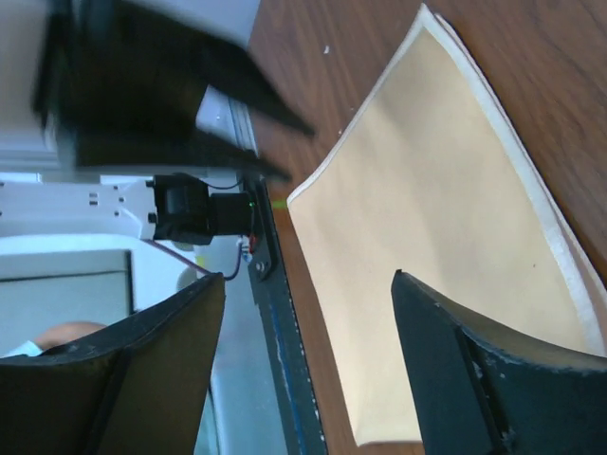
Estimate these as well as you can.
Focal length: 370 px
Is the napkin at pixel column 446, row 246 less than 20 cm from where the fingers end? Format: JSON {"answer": true}
